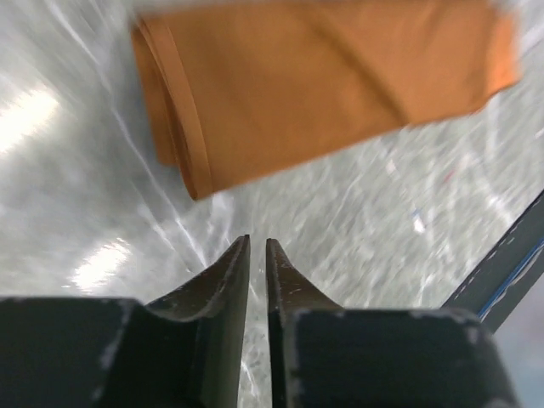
**Question:** How long would a straight line from point (99, 195) to point (185, 265) be (cm)?
**Answer:** 6.4cm.

**Question:** What distance separates point (115, 45) from the camera (cm)?
**Answer:** 15.4cm.

**Question:** How far off is point (30, 19) from point (113, 262) (cm)?
**Answer:** 11.9cm.

**Question:** Quick one: depth of point (337, 296) (cm)?
**Answer:** 27.1cm.

**Question:** For this image, determine the depth of point (99, 195). [cm]
**Answer:** 16.9cm.

